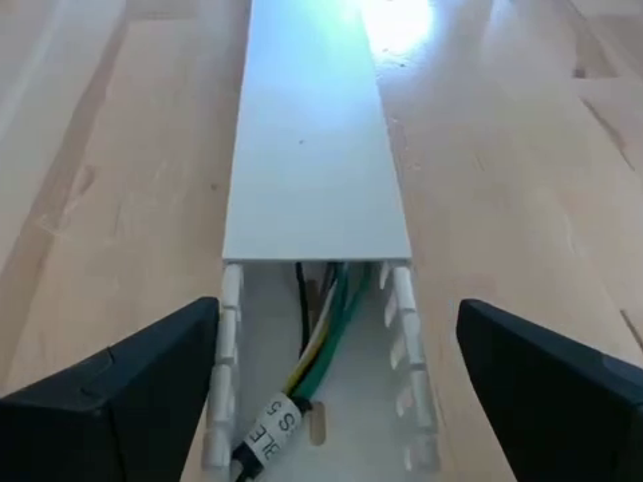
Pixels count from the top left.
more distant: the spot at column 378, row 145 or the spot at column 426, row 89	The spot at column 426, row 89.
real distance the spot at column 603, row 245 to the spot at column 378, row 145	11.2cm.
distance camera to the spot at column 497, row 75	25.2cm.
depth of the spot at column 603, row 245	18.3cm.
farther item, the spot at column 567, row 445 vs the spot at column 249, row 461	The spot at column 249, row 461.
